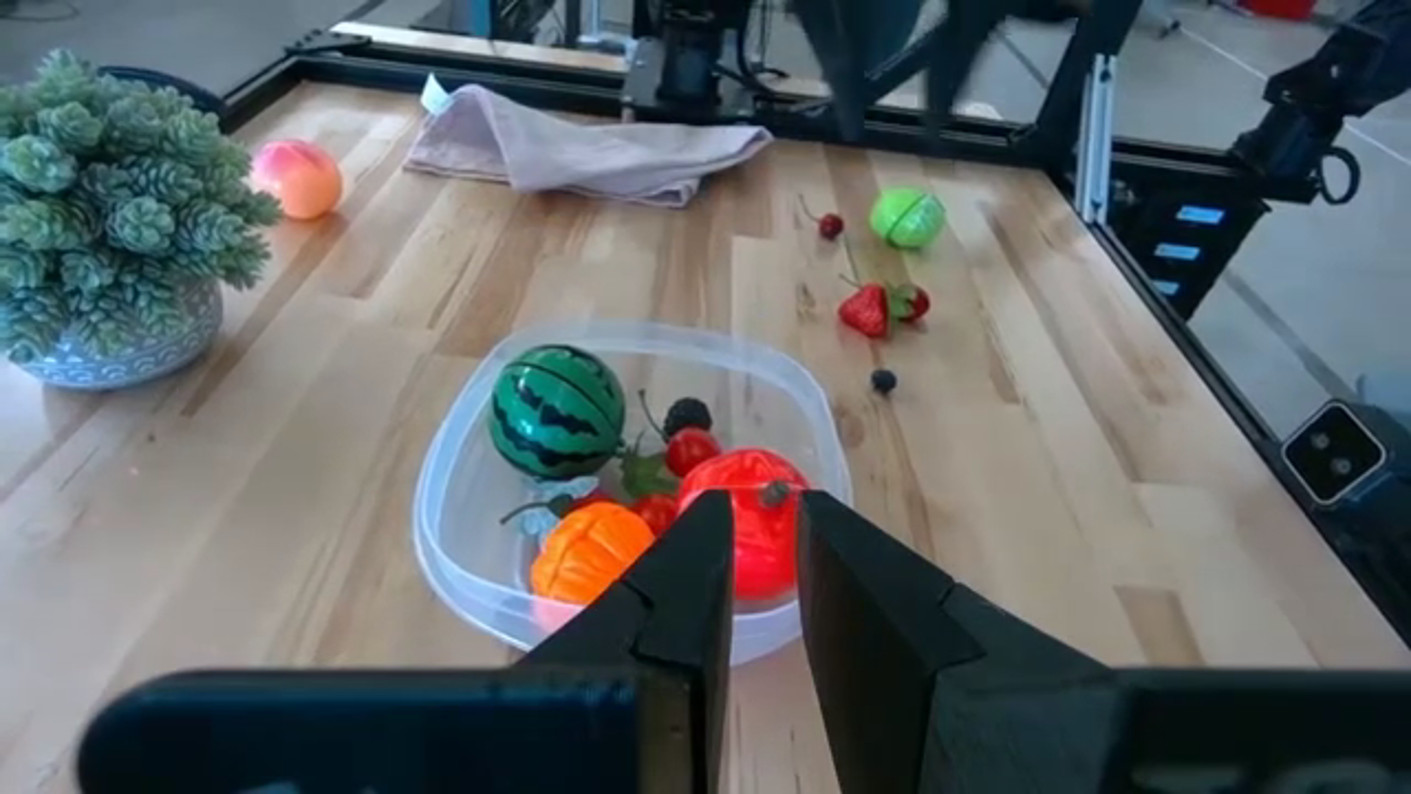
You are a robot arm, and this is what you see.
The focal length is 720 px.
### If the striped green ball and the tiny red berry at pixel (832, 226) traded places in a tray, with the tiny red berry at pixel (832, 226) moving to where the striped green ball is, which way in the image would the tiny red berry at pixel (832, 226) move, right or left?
left

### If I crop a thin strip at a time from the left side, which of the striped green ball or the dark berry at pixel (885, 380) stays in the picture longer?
the dark berry

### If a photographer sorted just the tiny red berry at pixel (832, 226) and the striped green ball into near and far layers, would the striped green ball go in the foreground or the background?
the foreground

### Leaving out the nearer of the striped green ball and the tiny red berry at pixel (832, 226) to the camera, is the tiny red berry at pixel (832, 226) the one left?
yes

